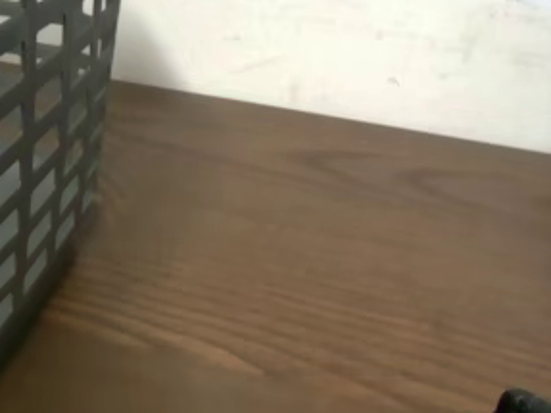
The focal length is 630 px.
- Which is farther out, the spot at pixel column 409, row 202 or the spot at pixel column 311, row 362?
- Farther: the spot at pixel column 409, row 202
